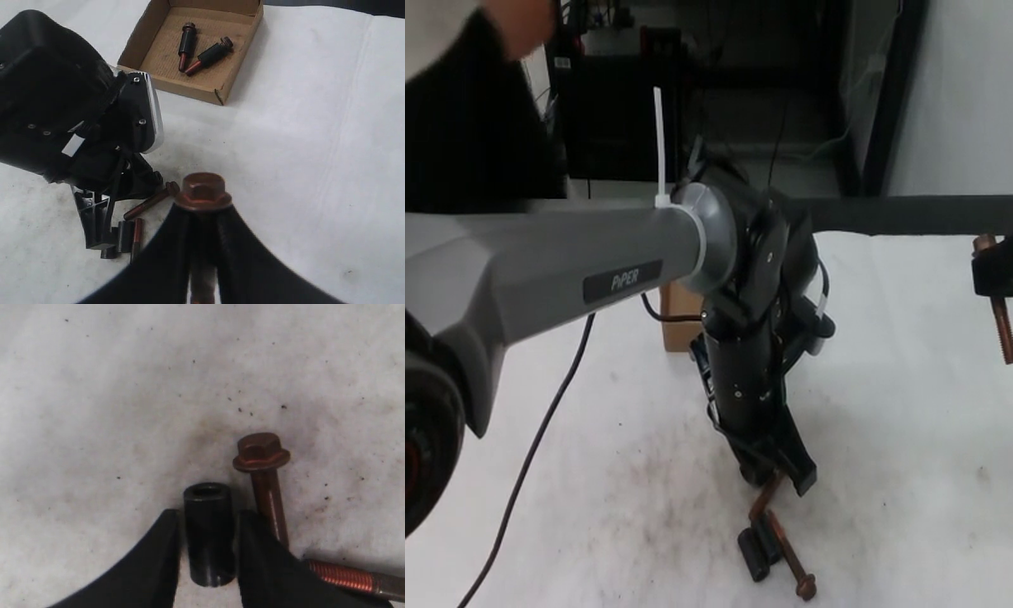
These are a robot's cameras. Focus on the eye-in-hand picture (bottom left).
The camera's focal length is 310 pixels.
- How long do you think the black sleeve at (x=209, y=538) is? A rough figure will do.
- 4 cm.
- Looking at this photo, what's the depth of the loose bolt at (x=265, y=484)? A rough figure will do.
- 11 cm.
